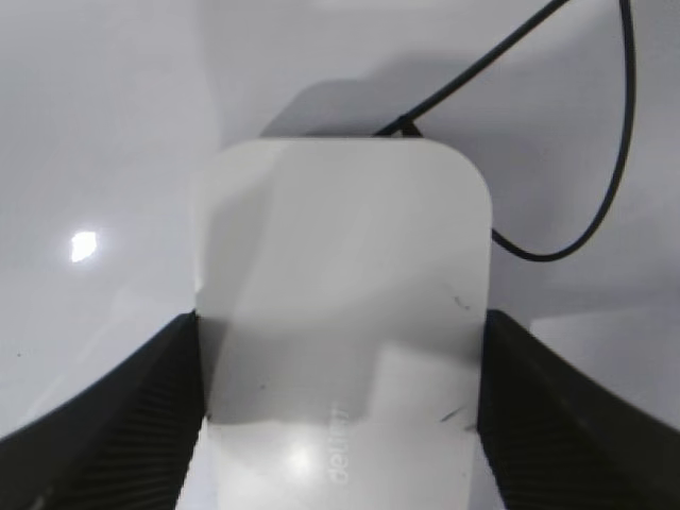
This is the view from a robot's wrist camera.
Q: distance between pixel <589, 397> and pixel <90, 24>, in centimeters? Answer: About 13.3 cm.
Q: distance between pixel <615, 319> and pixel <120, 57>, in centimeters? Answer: About 14.8 cm.
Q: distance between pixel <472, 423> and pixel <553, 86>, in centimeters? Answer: About 8.1 cm.
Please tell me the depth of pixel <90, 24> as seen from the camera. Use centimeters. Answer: It's about 12.7 cm away.
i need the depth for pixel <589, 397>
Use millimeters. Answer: I'd say 82 mm.
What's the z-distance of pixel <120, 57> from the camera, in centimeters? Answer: 12.9 cm from the camera.
